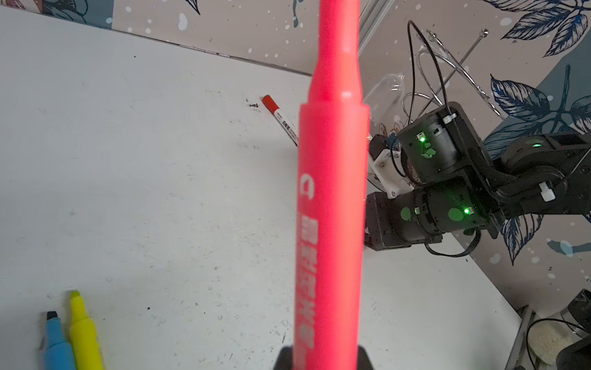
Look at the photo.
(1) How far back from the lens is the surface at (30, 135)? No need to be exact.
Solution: The camera is 33 centimeters from the surface at (30, 135).
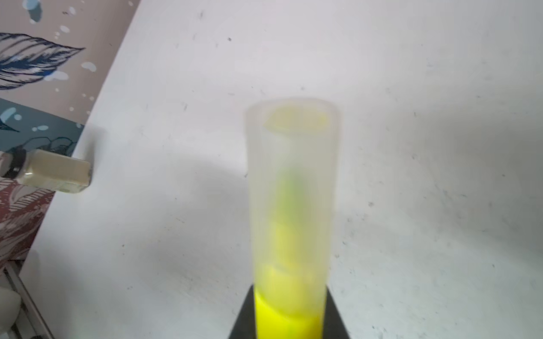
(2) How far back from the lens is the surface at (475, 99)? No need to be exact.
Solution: The camera is 21 centimeters from the surface at (475, 99).
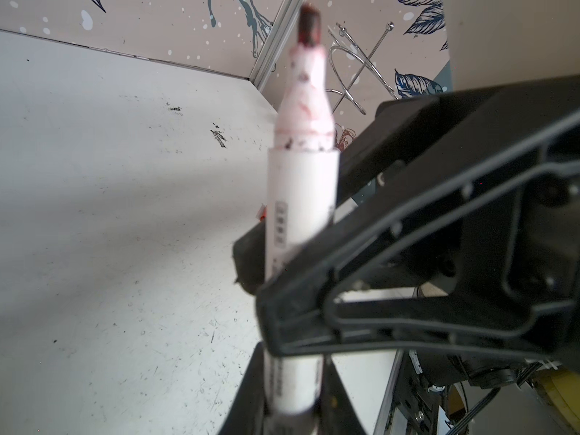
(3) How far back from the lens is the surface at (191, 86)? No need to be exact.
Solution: The camera is 54 centimeters from the surface at (191, 86).
